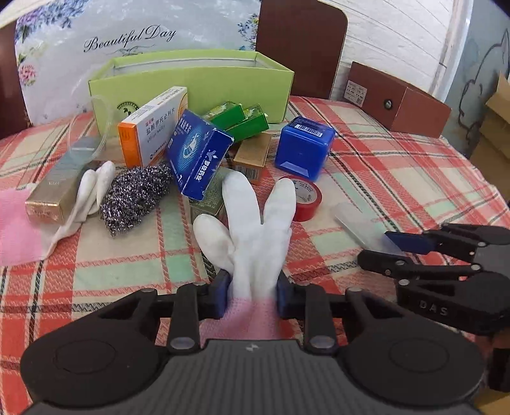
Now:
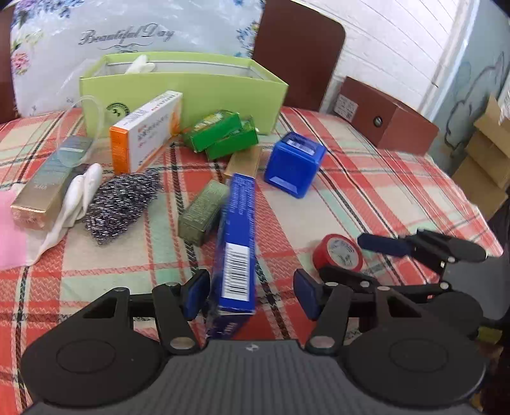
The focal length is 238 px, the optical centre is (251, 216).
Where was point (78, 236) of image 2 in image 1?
[91, 229]
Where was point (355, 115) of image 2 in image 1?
[365, 100]
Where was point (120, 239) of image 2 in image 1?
[133, 229]
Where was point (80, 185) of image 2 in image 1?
[92, 179]
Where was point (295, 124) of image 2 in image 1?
[304, 112]
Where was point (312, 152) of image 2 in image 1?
[321, 134]
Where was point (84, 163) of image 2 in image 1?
[96, 160]
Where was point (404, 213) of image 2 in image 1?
[421, 194]
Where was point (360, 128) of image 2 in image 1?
[371, 112]
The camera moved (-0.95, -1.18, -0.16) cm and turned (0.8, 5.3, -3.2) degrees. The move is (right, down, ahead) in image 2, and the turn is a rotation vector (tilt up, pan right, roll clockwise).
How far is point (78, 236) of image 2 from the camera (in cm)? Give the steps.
Same point in image 1: (91, 229)
Lens distortion: too large to triangulate
Estimated depth ≈ 16.6 cm
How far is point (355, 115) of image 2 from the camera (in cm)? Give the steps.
Same point in image 1: (365, 100)
Lens distortion: too large to triangulate
Estimated depth ≈ 49.3 cm
